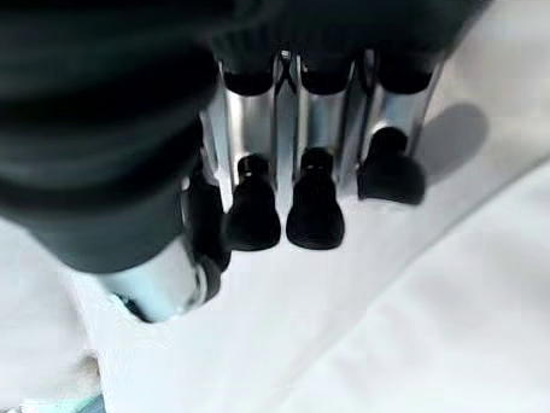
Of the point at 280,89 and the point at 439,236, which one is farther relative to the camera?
the point at 439,236

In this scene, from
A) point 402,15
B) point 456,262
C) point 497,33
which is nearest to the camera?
point 402,15

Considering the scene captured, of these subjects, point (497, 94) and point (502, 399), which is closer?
point (497, 94)

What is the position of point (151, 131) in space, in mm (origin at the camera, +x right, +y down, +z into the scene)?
(-20, -12, 61)

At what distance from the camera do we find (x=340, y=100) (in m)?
0.10

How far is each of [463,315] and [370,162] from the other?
0.08 metres

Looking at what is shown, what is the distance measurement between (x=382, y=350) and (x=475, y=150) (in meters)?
0.10

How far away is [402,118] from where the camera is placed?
9.5 centimetres

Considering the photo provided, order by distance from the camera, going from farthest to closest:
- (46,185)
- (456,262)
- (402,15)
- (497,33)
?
1. (456,262)
2. (497,33)
3. (402,15)
4. (46,185)

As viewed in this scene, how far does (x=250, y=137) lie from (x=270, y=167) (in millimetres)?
12

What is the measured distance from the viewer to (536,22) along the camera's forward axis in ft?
0.34

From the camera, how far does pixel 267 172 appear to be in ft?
0.36

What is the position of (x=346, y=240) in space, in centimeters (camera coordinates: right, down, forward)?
(3.1, 1.5, 16.5)

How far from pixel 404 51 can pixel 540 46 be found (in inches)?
1.65

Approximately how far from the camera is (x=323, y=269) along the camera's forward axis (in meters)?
0.18

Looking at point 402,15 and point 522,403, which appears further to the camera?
point 522,403

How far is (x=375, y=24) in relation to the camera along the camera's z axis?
8.5 centimetres

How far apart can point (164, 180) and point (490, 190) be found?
105mm

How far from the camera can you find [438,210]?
13.6 centimetres

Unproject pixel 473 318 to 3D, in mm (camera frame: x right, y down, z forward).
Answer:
(74, 42, 141)

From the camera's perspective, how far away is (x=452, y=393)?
155mm

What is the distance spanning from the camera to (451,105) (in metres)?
0.12

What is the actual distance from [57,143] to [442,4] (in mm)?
80
